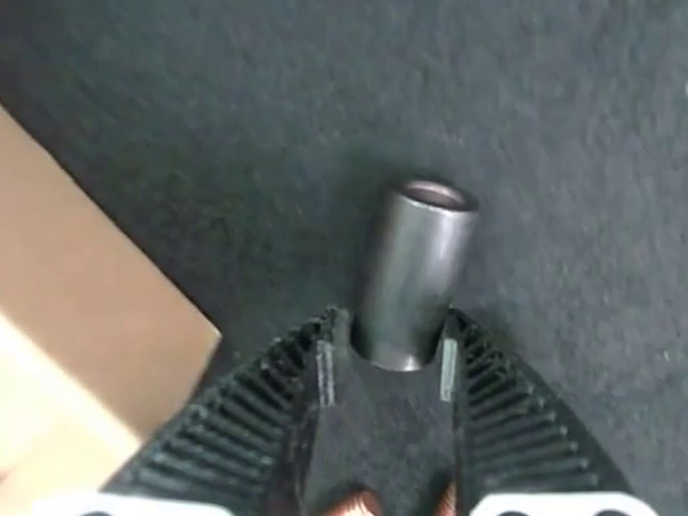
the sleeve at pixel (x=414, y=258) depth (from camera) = 12.2 cm.
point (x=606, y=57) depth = 12.0 cm.
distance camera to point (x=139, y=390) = 12.9 cm.
